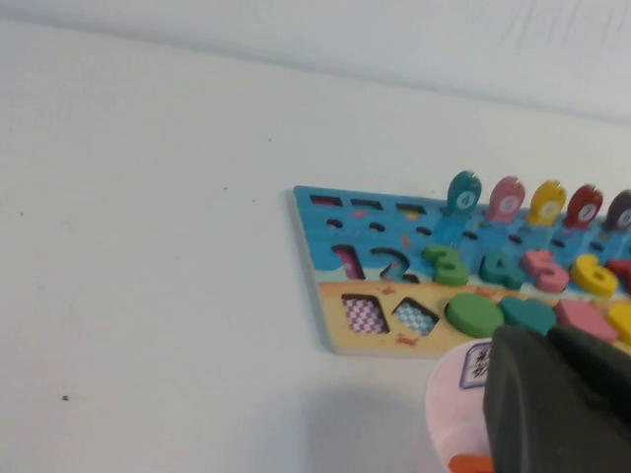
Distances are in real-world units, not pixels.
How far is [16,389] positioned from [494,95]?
68.2cm

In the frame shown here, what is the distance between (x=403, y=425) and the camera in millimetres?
293

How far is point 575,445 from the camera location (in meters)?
0.069

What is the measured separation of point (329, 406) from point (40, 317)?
156mm

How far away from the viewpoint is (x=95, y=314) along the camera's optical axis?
32.1cm

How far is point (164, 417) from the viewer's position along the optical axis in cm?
27.4

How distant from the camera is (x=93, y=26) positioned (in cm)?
69.9

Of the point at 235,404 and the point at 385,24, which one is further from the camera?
the point at 385,24

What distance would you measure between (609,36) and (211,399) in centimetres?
72.0

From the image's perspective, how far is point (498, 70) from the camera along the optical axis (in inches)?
30.52

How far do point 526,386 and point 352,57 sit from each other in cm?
70.1

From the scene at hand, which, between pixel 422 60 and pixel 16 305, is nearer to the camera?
pixel 16 305

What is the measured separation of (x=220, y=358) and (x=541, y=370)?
9.38 inches

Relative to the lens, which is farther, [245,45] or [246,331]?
[245,45]

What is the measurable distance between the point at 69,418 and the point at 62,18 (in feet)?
1.884

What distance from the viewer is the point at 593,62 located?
0.783 meters

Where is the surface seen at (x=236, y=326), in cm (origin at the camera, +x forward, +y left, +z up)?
(33.3, 4.5, -4.6)

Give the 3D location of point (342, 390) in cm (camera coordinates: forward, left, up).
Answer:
(30.6, -1.3, -7.5)

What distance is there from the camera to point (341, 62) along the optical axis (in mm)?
745

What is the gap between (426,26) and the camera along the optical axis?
28.87 inches

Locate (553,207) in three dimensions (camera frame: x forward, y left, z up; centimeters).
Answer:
(48.5, -19.0, 2.9)
